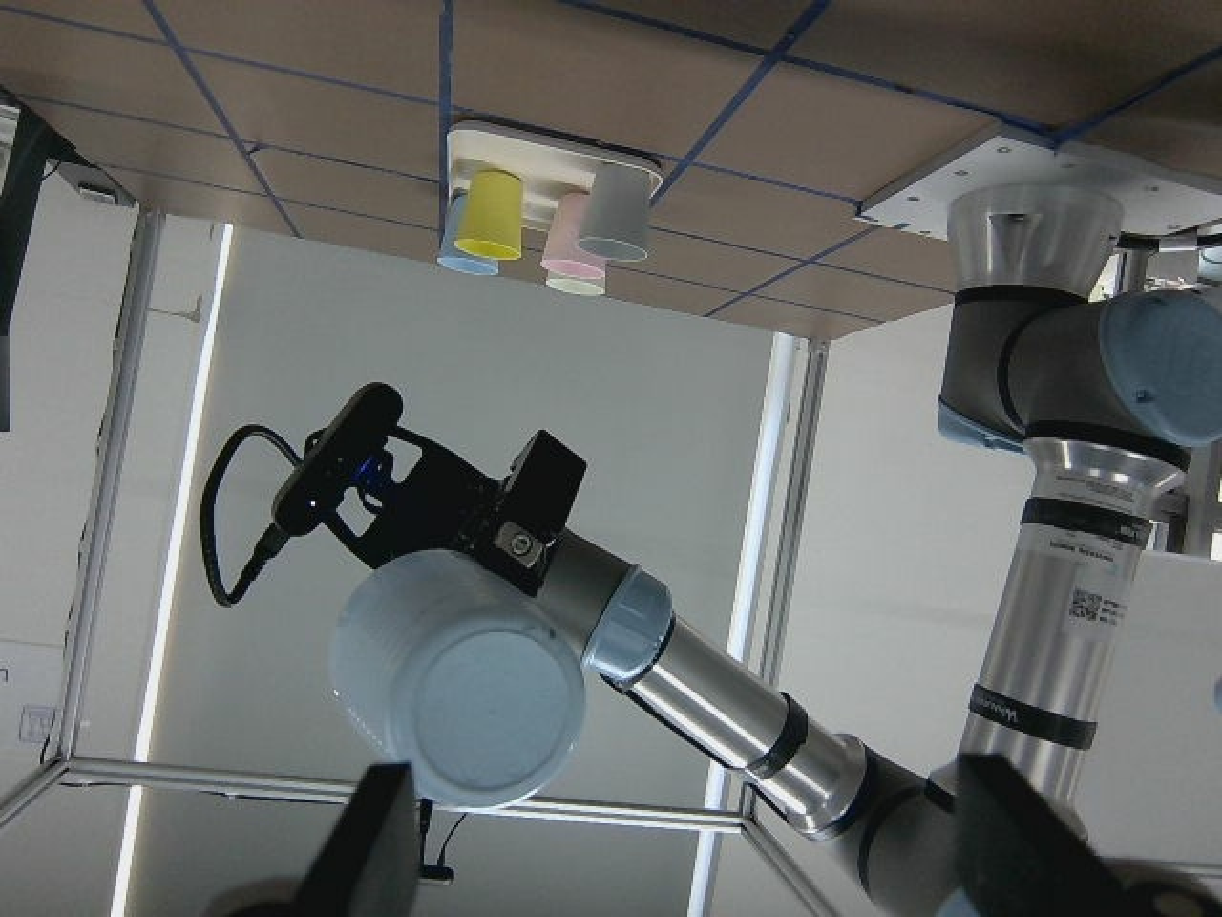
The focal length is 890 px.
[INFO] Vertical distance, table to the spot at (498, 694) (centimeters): 39.2
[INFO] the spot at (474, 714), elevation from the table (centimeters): 39.7
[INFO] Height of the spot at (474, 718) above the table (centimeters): 39.9
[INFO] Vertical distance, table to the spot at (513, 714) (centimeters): 39.6
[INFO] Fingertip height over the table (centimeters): 37.9
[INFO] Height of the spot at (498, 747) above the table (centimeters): 40.6
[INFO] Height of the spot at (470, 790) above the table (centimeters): 41.8
